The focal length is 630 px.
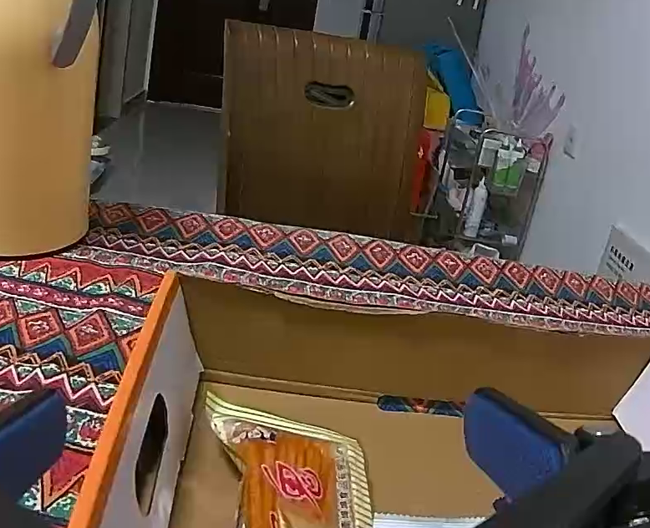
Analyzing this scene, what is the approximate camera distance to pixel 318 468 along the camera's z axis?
292 mm

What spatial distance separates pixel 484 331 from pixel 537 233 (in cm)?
177.8

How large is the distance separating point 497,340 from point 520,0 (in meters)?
2.38

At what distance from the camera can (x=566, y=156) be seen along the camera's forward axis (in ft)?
6.09

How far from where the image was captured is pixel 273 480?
0.27 metres

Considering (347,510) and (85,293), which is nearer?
(347,510)

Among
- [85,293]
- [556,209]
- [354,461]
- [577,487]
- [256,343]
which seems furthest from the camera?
[556,209]

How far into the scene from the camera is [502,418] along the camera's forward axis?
12.5cm

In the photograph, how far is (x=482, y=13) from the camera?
2799 millimetres

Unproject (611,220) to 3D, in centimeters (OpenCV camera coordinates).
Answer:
(77.6, -10.9, 156.1)

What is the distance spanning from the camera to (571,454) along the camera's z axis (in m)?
0.10

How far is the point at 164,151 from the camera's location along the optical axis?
342.3cm

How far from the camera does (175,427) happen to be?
0.29m

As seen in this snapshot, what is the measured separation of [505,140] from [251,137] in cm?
108.4

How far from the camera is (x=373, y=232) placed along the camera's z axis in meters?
1.19

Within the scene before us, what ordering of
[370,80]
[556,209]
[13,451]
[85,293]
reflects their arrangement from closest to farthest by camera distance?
[13,451] < [85,293] < [370,80] < [556,209]

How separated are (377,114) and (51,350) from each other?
2.862ft

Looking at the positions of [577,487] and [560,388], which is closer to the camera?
[577,487]

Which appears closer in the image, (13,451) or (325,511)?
(13,451)

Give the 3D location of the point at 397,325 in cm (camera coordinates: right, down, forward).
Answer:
(4.2, 3.5, 35.9)

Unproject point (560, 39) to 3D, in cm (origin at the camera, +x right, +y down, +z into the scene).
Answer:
(82.6, -76.0, 195.4)

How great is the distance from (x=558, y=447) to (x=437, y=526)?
0.616 feet

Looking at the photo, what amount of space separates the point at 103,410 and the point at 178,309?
7.1 cm
